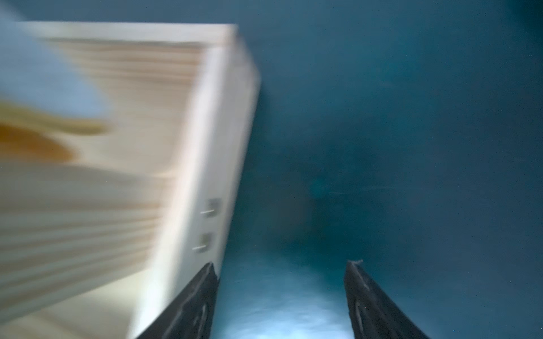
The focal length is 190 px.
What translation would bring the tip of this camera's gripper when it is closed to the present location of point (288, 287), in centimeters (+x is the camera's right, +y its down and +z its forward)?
(0.8, 3.0, 4.1)

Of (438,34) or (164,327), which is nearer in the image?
(164,327)

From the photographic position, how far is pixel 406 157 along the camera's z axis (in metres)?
0.137

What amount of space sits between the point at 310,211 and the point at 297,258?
1.29 inches

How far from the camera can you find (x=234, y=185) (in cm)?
15.5

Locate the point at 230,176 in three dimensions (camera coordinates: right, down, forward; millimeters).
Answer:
(-36, 8, 148)

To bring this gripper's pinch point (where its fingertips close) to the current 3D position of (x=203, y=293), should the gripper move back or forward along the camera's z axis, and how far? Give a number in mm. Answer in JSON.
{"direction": "back", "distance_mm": 18}

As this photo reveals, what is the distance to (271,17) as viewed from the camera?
0.585ft

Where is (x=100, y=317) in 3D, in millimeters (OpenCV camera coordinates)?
(-134, 107, 144)

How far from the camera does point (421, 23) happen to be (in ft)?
0.499

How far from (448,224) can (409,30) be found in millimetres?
140

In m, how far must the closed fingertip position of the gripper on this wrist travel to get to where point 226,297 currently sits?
0.074

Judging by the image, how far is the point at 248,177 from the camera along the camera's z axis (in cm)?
15.5

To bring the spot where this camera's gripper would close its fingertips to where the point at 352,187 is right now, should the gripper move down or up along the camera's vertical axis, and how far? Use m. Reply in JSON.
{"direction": "up", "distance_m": 0.036}

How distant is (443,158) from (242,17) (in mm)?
205

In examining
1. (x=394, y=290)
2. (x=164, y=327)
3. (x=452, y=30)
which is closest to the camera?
(x=164, y=327)

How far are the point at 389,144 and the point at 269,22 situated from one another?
0.147 metres

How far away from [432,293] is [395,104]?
121 mm

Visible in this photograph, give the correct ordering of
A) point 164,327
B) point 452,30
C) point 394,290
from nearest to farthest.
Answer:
point 164,327
point 394,290
point 452,30

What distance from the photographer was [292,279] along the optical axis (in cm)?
13.6

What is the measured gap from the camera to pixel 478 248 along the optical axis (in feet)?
0.393

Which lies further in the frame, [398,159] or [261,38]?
[261,38]

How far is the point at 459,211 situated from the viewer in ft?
0.411

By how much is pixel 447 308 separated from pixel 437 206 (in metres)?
0.058

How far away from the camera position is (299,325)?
131 millimetres

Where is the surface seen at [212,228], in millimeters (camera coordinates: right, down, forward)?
(-45, 40, 131)

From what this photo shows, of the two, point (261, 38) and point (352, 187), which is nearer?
point (352, 187)
